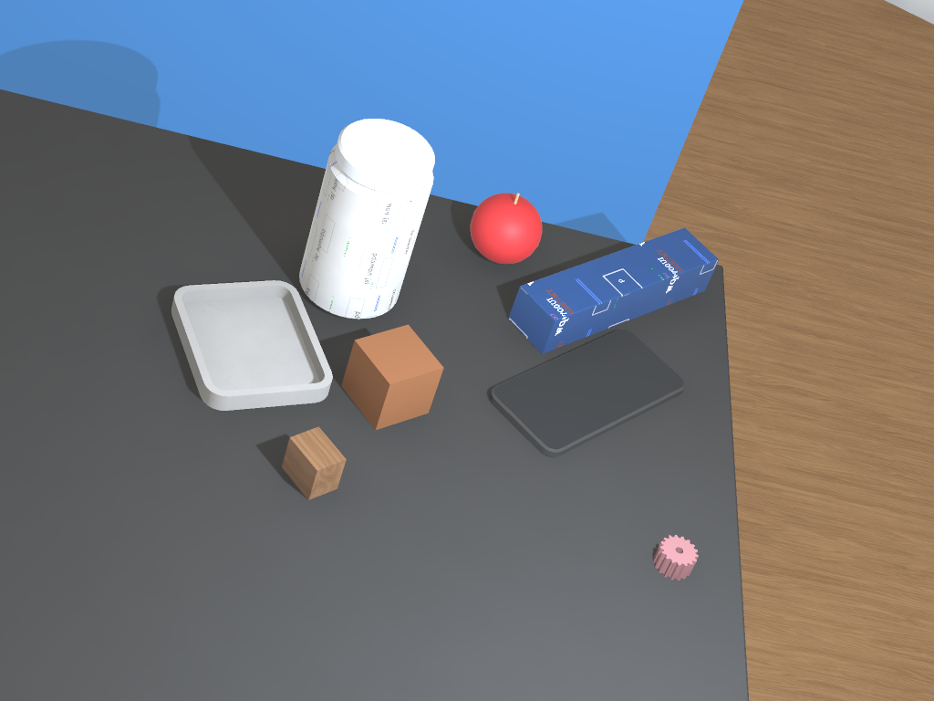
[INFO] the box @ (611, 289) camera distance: 1.5 metres.
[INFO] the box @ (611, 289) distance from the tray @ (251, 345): 0.3 metres.
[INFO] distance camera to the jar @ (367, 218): 1.4 metres.
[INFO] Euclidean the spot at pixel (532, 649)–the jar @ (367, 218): 0.3 metres.
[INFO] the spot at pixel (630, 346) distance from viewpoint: 1.5 metres.
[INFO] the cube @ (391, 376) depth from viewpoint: 1.3 metres.
